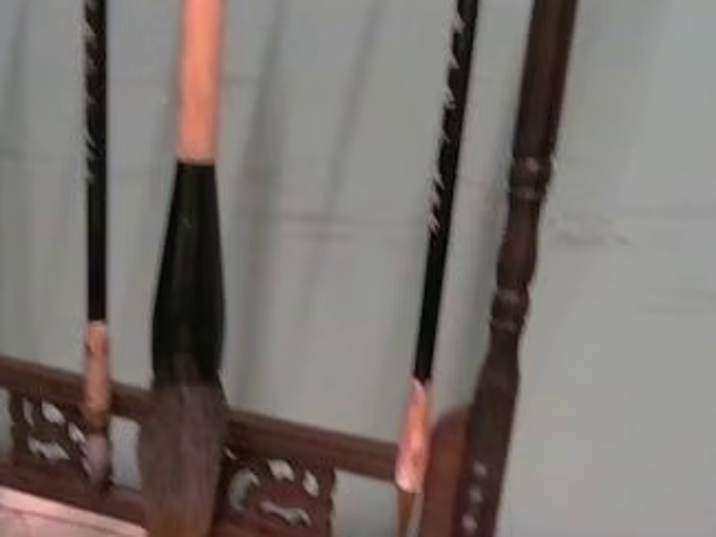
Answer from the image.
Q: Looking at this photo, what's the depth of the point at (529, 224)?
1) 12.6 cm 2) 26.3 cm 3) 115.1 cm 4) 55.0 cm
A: 2
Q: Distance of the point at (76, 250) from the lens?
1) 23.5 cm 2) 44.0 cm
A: 2
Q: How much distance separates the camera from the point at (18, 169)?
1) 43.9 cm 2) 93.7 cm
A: 1
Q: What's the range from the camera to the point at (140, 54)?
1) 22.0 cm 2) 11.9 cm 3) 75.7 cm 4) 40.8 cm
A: 4
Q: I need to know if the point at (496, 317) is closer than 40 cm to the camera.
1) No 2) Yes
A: 2
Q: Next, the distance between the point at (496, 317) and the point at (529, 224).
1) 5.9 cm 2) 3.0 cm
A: 2
